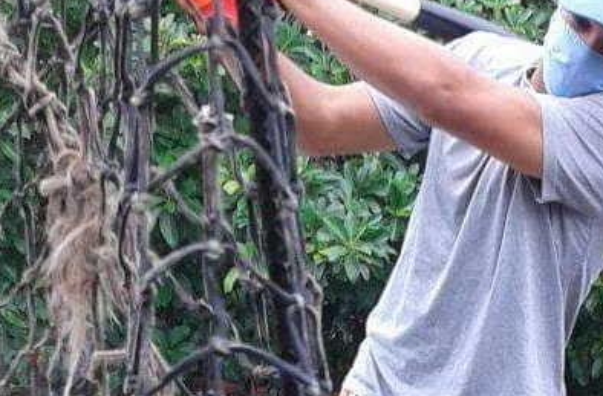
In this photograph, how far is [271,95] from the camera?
3.08 m

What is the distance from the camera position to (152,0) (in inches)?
126

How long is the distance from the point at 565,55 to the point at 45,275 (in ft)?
3.55

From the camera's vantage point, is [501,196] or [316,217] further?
[316,217]

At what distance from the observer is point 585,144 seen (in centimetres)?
445

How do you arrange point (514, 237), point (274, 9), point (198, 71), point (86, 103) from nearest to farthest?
point (274, 9)
point (86, 103)
point (514, 237)
point (198, 71)

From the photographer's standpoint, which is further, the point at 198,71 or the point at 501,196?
the point at 198,71

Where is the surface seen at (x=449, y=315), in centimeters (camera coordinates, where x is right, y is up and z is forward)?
(24, -19, 460)

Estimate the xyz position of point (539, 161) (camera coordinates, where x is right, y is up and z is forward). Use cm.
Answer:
(36, 6, 435)

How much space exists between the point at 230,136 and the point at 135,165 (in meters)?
0.26

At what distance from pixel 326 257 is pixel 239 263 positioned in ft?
19.9

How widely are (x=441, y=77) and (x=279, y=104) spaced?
1.08 meters

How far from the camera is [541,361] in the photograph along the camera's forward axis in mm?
4588

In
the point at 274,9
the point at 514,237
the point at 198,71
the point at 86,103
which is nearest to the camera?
the point at 274,9

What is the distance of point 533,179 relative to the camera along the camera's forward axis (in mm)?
4482

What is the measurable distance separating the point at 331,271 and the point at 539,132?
516 centimetres

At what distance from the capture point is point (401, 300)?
4781 mm

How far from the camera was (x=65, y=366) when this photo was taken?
4.44 m

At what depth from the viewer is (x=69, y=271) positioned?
3.72 metres

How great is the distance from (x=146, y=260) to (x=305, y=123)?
1.45 m

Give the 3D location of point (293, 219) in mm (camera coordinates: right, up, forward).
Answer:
(-9, -23, 3134)

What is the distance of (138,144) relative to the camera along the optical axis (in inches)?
125
